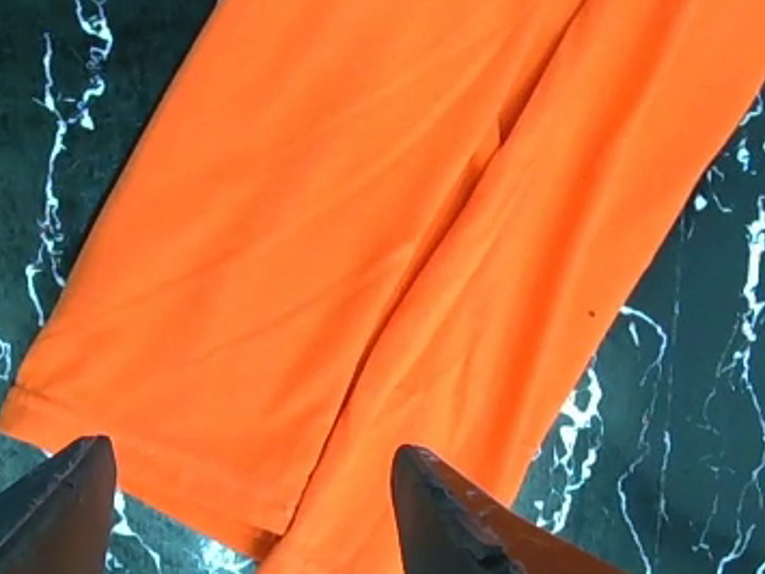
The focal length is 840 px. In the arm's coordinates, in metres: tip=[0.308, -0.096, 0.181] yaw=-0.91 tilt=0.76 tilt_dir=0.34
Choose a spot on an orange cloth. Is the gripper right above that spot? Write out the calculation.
Orange cloth: pixel (436, 130)
Where the gripper would land: (124, 339)
Gap right in the picture: about 0.120 m
Gap up in the picture: about 0.079 m
Picture right, in the arm's axes = (cos(yaw), sin(yaw)) = (cos(-0.91), sin(-0.91)) = (0.614, -0.790)
Picture up, in the arm's axes = (-sin(yaw), cos(yaw)) = (0.790, 0.614)
Move = gap right * picture right + gap up * picture up = 0.120 * (0.614, -0.790) + 0.079 * (0.790, 0.614) = (0.136, -0.046) m
Target = tip + move = (0.308, -0.096) + (0.136, -0.046) = (0.444, -0.142) m
Length of the move = sqrt(0.136^2 + (-0.046)^2) = 0.144 m
Lined up (within 0.02 m)? 0.144 >= 0.02, so no
